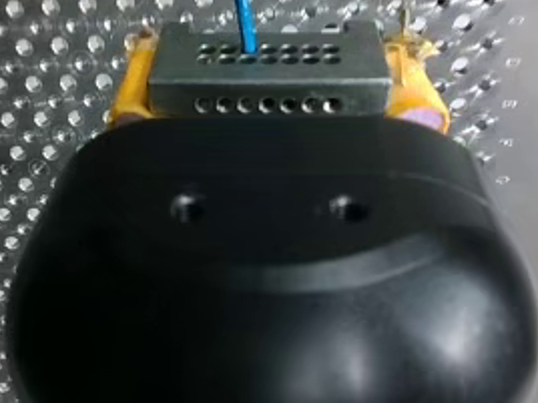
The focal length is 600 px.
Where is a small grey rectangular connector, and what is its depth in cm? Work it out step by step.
Position in the image: (316, 75)
Edge pixels: (153, 70), (386, 68)
Size in the image = sqrt((386 - 153)**2 + (70 - 68)**2) = 233 px
Physical size ~ 4.7 cm
Depth = focal length * physical size / size in the image = 600 * 4.7 / 233 = 12.1 cm
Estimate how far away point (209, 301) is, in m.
0.068
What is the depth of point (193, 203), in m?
0.079
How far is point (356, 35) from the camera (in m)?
0.132
